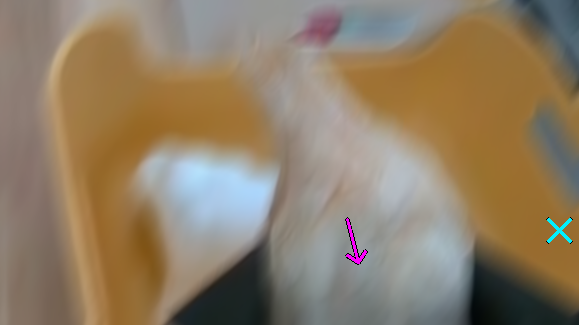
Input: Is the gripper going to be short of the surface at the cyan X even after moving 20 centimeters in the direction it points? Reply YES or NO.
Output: NO.
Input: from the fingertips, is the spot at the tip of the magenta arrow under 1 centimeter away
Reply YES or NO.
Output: NO.
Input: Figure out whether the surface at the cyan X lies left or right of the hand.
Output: right
